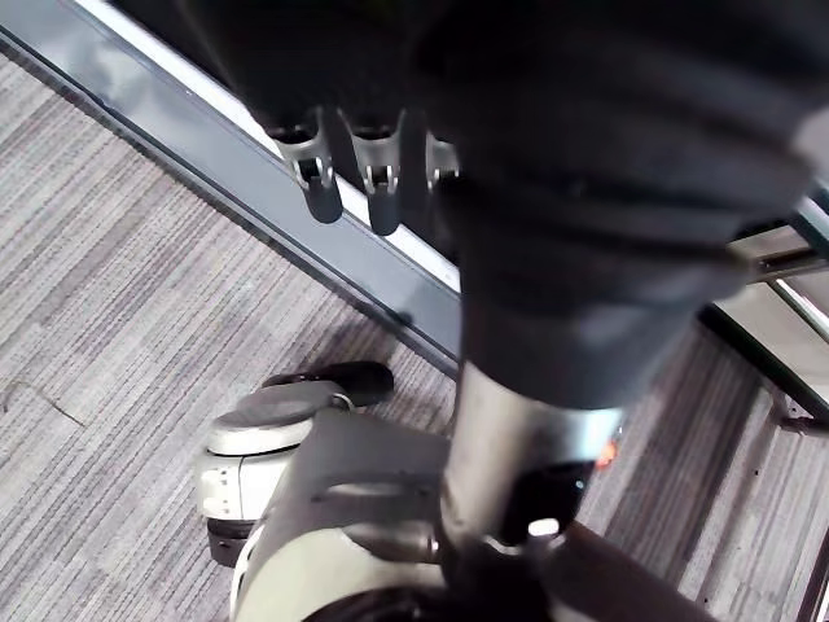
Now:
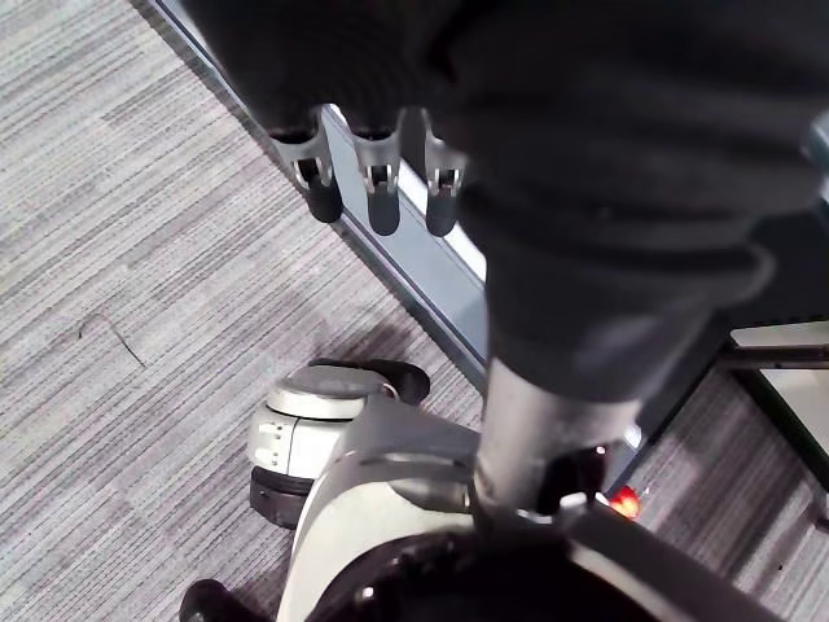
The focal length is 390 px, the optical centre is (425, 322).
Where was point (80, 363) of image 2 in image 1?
[13, 438]
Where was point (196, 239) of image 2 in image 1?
[109, 279]
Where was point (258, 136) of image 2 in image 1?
[155, 156]
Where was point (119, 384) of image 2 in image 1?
[61, 450]
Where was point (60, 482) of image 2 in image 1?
[23, 566]
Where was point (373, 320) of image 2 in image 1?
[322, 325]
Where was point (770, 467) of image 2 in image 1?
[729, 381]
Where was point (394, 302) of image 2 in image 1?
[340, 302]
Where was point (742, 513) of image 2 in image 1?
[712, 431]
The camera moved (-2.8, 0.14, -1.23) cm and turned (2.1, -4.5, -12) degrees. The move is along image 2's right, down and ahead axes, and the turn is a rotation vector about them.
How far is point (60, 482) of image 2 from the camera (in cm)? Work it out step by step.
Match in image 1: (23, 566)
Lens distortion: too large to triangulate
Depth ≈ 50.5 cm
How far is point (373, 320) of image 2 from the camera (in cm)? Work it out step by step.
Match in image 1: (322, 325)
Lens distortion: small
Without the rotation = (322, 325) rotated by (-2.1, 4.5, 12) degrees = (354, 321)
Parallax in x = 354 − 373 = -19 px
Pixels from centre = 354 − 425 = -71 px
Depth = (focal length × move right − pixels from centre × move ahead) / parallax = (390 × (-2.8) − (-71) × (-1.23)) / (-19) = (-1092 − 87.33) / (-19) = -1179.33 / (-19) = 62.1 cm
